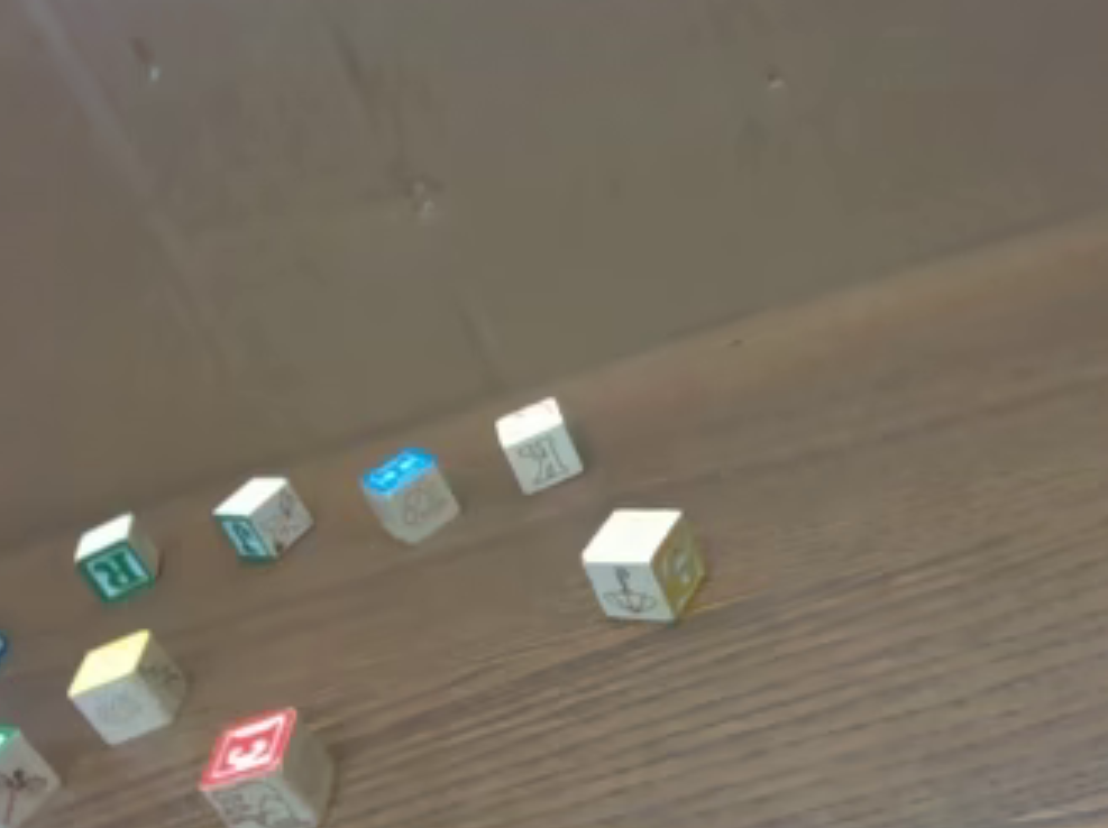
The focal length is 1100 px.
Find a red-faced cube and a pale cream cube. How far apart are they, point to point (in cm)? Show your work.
Red-faced cube: at (267, 775), depth: about 35.4 cm
Pale cream cube: at (641, 553), depth: about 38.3 cm
Difference across the image: about 14.1 cm
Depth difference = 38.3 - 35.4 = 2.9 cm
Total distance = sqrt(difference across the image^2 + depth difference^2) = sqrt(14.1^2 + 2.9^2) = 14.4 cm
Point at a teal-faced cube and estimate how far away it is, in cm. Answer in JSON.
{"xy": [116, 553], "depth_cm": 56.4}
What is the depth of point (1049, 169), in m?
0.553
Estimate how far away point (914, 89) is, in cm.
53.5
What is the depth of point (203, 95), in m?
0.552
